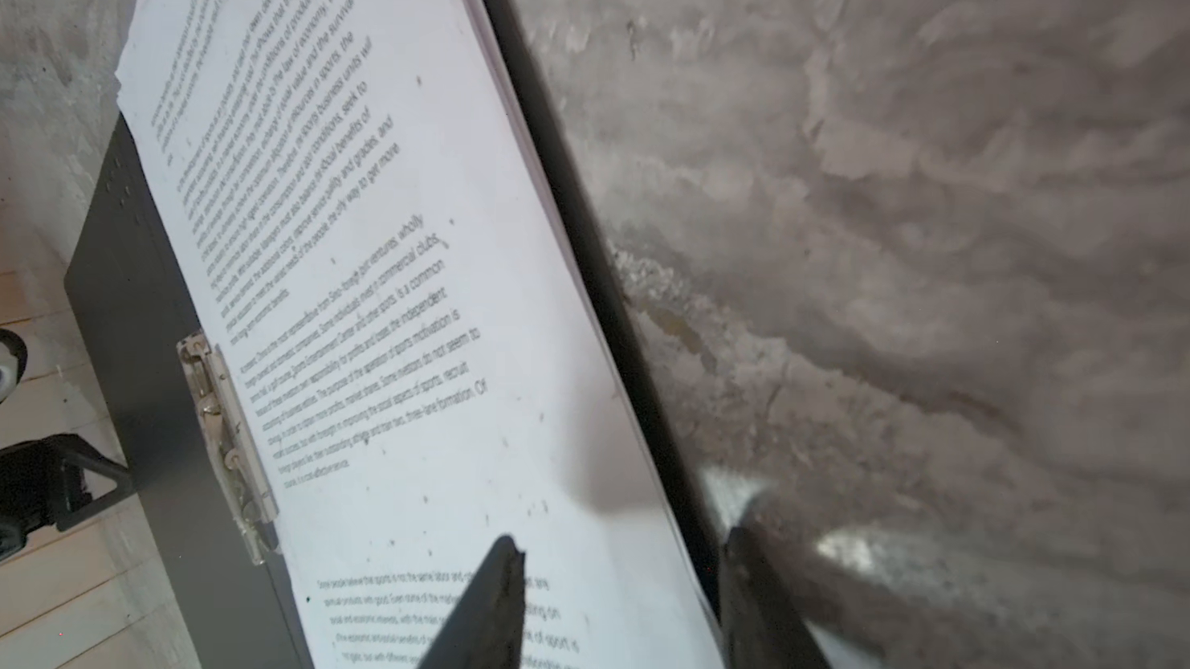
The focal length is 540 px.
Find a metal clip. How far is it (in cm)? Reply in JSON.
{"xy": [230, 446], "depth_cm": 23.6}
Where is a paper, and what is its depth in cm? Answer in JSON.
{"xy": [364, 225], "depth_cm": 13.9}
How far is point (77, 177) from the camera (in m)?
0.33
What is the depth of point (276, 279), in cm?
17.9
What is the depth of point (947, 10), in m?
0.06
